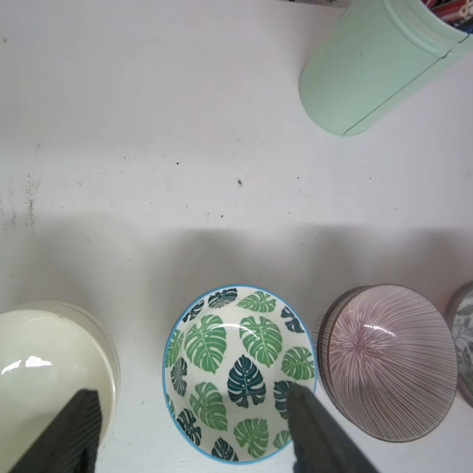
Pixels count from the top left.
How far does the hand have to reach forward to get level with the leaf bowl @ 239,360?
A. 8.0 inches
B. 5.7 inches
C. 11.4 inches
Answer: B
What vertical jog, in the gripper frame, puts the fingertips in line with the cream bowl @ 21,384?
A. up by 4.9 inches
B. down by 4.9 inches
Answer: B
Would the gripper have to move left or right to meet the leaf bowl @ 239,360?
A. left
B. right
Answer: B
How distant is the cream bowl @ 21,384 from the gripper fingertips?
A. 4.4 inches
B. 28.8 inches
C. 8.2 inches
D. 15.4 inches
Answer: C
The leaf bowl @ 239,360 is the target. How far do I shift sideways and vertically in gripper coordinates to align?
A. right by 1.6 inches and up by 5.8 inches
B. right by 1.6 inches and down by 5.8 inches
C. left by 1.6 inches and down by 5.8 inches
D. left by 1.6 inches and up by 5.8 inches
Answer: B
